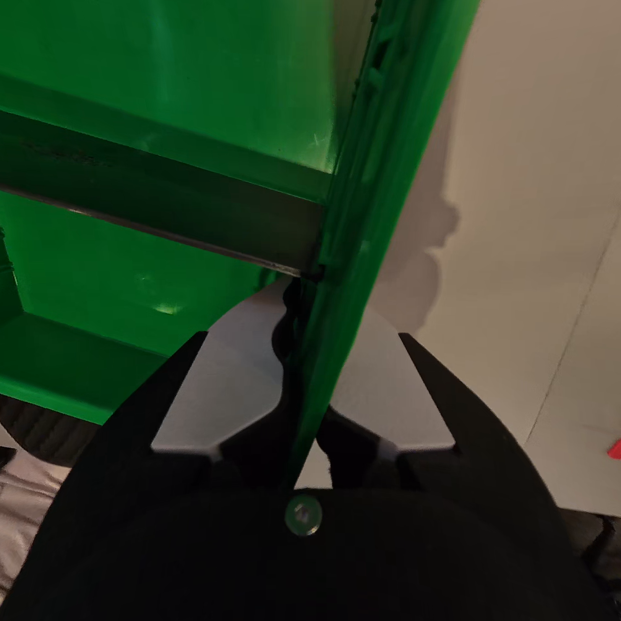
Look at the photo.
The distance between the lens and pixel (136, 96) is 13.1cm.
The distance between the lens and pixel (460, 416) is 7.1cm.
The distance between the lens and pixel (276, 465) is 8.7cm.
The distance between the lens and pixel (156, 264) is 17.4cm.
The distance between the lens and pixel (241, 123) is 13.0cm.
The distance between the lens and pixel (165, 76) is 12.5cm.
